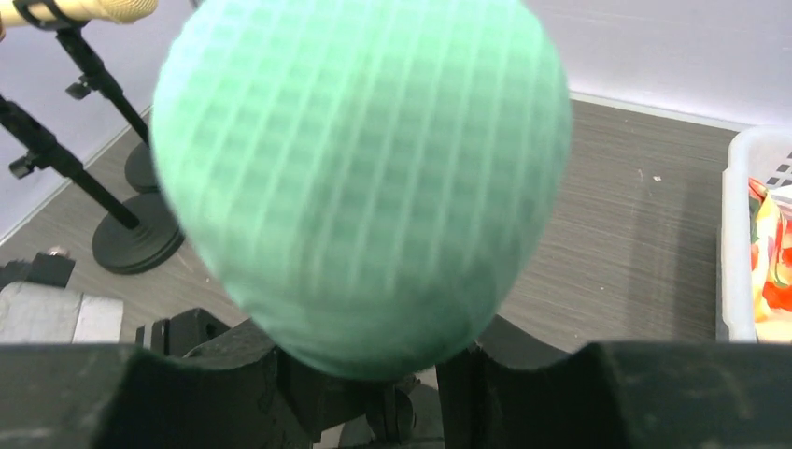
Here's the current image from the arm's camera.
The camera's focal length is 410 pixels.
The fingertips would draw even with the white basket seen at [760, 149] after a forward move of 192 millimeters.
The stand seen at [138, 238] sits 425 millimeters from the gripper's fingertips.
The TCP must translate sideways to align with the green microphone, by 1 millimeter left.
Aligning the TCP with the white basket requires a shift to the right.
